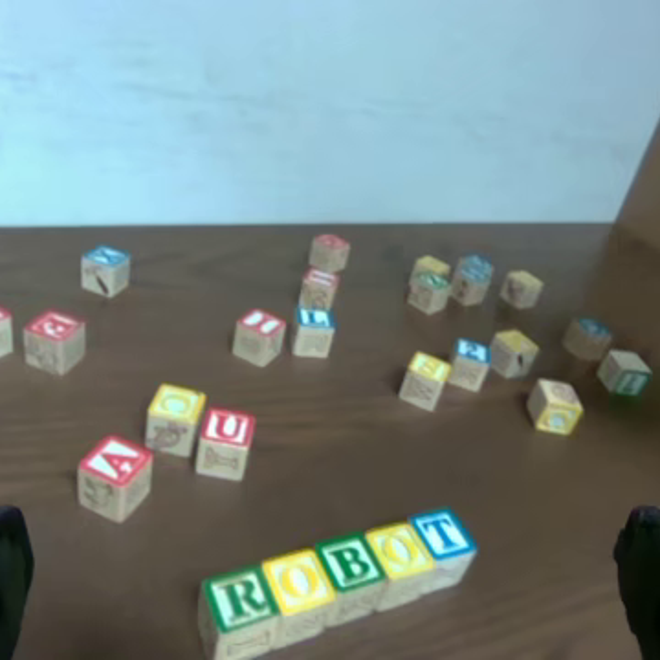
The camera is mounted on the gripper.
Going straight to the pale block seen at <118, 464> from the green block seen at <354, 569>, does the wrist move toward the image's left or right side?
left
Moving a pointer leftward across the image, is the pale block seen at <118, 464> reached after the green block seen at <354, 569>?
yes
